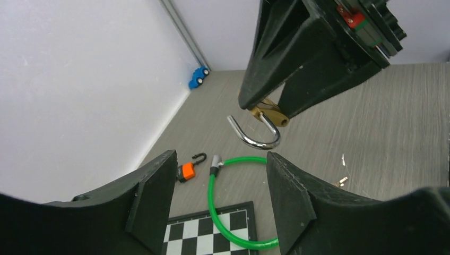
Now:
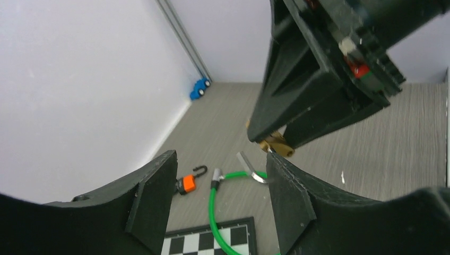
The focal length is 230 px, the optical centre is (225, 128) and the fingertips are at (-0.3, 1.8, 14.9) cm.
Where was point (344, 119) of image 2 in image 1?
[341, 82]
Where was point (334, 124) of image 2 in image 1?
[330, 87]
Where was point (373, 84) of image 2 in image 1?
[369, 38]
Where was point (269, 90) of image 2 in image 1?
[260, 53]
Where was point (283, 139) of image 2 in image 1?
[277, 107]
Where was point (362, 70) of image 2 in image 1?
[357, 20]
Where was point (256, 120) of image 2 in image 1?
[247, 85]
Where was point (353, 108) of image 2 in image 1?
[349, 70]
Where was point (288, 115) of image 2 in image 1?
[279, 75]
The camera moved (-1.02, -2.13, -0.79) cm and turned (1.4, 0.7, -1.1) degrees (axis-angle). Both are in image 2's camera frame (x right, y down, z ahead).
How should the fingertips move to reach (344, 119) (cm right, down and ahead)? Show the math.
In image 1: (341, 82)
Lens distortion: small
Corrected for the turn = (341, 82) rotated by (-1.4, -0.7, 1.1) degrees = (338, 90)
Shift in y = 90 − 119 = -29 px
Pixels from centre = 90 − 128 = -38 px
Depth = (focal length × move down − pixels from centre × move ahead) ÷ shift = (230 × (-2.13) − (-38) × (-0.79)) ÷ (-29) = (-489.9 − 30.02) ÷ (-29) = -519.92 ÷ (-29) = 17.9 cm
Right of the camera ≈ 9.4 cm
Down from the camera ≈ -0.6 cm
Offset = (right, down, depth) − fingertips = (9.4, -0.6, 17.9) − (-0.3, 1.8, 14.9) = (9.7, -2.4, 3.0) cm
Would the fingertips close on that exact spot? no
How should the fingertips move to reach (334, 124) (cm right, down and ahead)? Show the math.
In image 1: (330, 87)
Lens distortion: small
Corrected for the turn = (330, 87) rotated by (-1.4, -0.7, 1.1) degrees = (327, 95)
Shift in y = 95 − 124 = -29 px
Pixels from centre = 95 − 128 = -33 px
Depth = (focal length × move down − pixels from centre × move ahead) ÷ shift = (230 × (-2.13) − (-33) × (-0.79)) ÷ (-29) = (-489.9 − 26.07) ÷ (-29) = -515.97 ÷ (-29) = 17.8 cm
Right of the camera = (x − centre x) × depth ÷ focal length = (334 − 225) × 17.8 ÷ 230 = 8.4 cm
Down from the camera = (y − centre y) × depth ÷ focal length = (124 − 128) × 17.8 ÷ 230 = -0.3 cm
Offset = (right, down, depth) − fingertips = (8.4, -0.3, 17.8) − (-0.3, 1.8, 14.9) = (8.7, -2.1, 2.9) cm
Would the fingertips close on that exact spot? no
